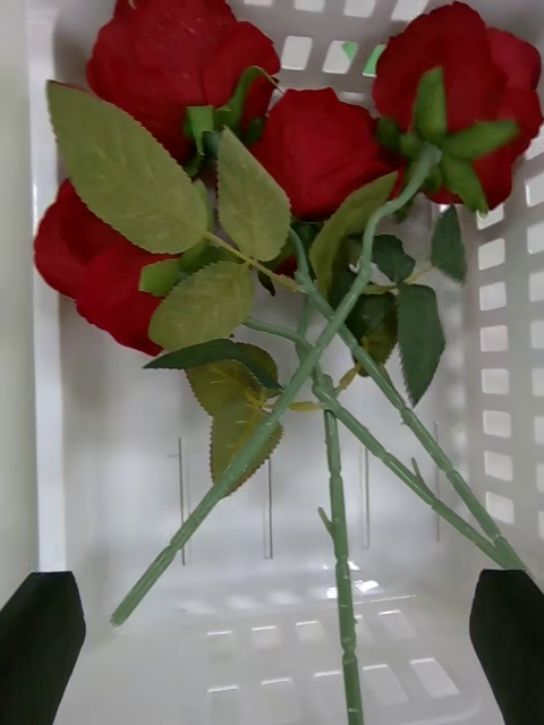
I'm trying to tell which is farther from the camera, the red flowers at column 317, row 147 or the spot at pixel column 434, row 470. the spot at pixel column 434, row 470
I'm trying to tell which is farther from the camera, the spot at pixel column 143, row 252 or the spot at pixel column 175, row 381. the spot at pixel column 175, row 381
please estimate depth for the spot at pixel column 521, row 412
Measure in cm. approx. 24.0 cm
